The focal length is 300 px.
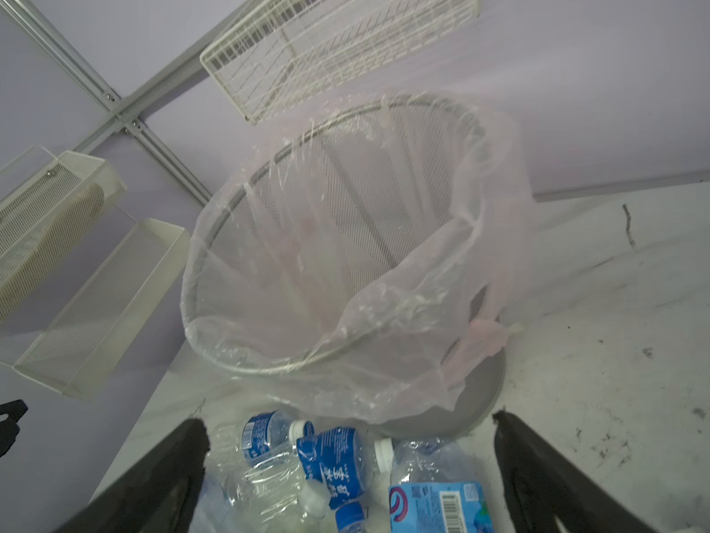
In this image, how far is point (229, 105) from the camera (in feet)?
1.853

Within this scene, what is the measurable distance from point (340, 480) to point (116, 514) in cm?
33.0

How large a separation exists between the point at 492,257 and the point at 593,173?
1.442ft

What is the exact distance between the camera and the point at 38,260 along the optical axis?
449 millimetres

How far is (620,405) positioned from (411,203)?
0.286m

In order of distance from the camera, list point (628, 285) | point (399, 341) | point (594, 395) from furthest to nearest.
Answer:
1. point (628, 285)
2. point (594, 395)
3. point (399, 341)

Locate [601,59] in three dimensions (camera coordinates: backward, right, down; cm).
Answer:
(-35.3, 28.6, -22.6)

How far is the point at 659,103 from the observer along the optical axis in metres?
0.371

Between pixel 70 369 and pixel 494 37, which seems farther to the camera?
pixel 70 369

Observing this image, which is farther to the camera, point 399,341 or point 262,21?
point 262,21

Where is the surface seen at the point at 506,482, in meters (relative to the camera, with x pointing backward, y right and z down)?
(-0.091, 0.044, 0.059)

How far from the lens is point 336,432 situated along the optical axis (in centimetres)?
37.9

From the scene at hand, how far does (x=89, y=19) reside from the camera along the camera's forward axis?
0.504 metres

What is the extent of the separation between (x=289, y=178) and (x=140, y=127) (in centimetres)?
56.2

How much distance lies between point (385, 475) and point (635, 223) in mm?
436

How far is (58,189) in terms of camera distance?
1.814ft

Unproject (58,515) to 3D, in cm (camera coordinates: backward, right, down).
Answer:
(-57.2, -56.8, 44.7)

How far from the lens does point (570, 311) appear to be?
0.376m

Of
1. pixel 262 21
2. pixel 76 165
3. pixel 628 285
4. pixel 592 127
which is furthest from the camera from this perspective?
pixel 76 165

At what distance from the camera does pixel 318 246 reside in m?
0.401

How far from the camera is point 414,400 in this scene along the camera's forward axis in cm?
18.2

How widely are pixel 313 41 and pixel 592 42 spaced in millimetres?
340

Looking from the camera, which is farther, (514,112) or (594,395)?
(514,112)
